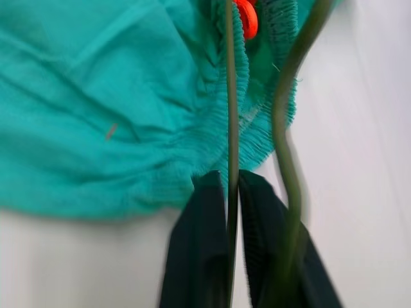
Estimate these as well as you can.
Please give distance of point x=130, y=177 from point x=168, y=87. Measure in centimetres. About 5.5 cm, straight-line.
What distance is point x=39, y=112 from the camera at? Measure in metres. Roughly 0.126 m.
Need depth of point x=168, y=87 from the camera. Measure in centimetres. 14.3 cm.
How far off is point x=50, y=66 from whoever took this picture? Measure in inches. Roughly 5.0 in from the viewpoint.
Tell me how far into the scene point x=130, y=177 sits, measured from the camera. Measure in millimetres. Roughly 126 mm.
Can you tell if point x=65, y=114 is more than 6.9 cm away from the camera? yes
